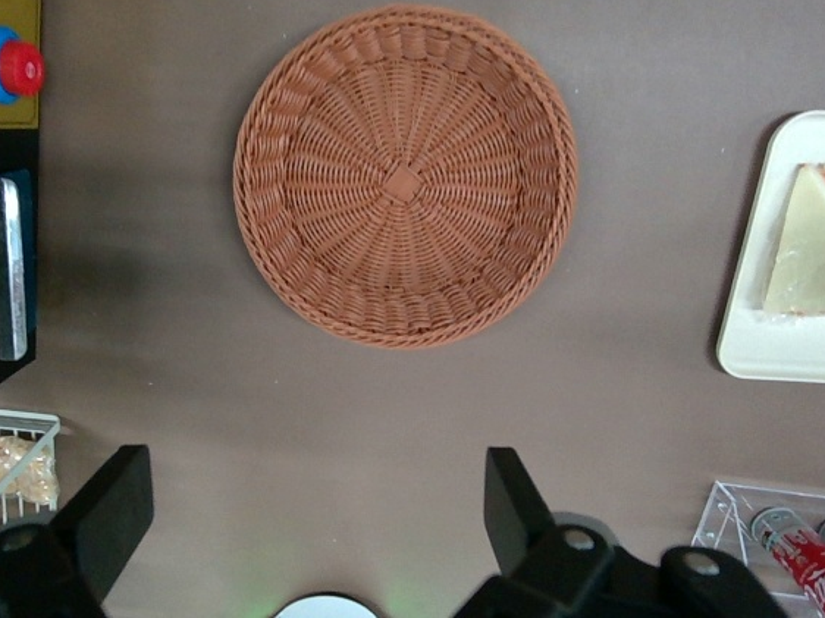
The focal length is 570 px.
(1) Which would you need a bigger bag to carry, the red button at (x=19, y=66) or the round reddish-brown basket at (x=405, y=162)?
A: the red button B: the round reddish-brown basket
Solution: B
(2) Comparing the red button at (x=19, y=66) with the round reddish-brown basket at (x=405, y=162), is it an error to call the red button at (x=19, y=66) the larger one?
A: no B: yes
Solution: B
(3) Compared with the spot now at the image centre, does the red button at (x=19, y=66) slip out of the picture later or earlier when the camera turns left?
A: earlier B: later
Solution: B
